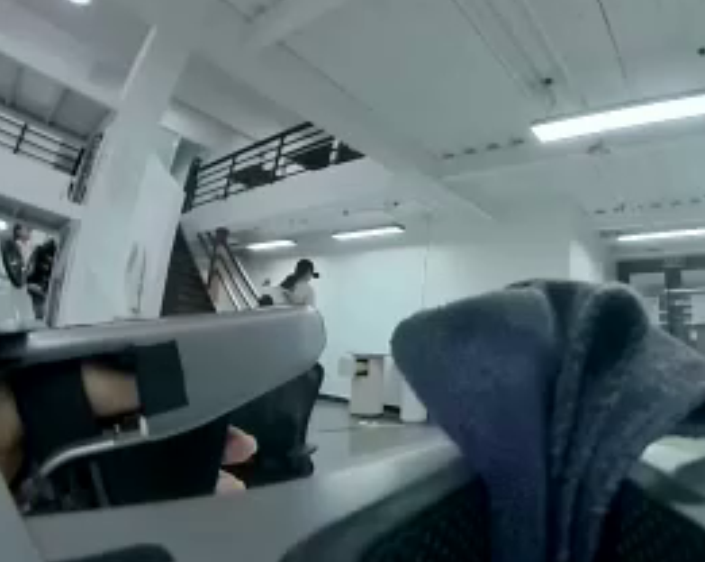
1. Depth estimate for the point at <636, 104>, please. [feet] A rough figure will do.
6
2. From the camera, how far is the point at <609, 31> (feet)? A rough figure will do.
5
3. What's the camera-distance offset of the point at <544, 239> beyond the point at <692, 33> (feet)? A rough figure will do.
9
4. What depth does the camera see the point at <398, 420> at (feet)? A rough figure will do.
15
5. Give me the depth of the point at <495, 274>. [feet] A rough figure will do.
15
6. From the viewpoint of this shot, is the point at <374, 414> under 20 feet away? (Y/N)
Y
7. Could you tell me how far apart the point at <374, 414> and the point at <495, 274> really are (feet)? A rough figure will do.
7
